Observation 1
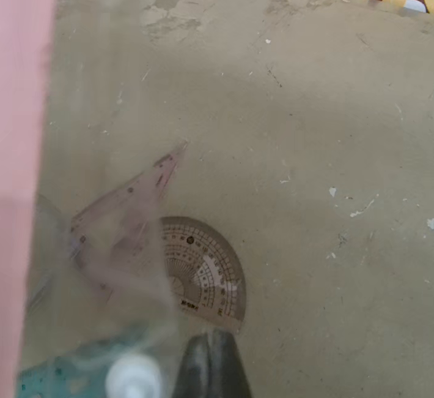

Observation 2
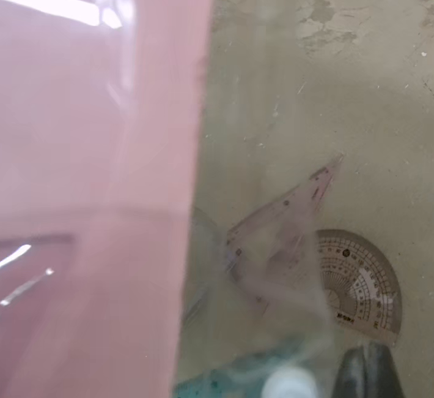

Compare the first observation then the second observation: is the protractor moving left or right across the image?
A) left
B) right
B
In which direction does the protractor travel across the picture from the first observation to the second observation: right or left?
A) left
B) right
B
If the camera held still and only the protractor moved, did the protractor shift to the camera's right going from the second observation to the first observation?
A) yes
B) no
B
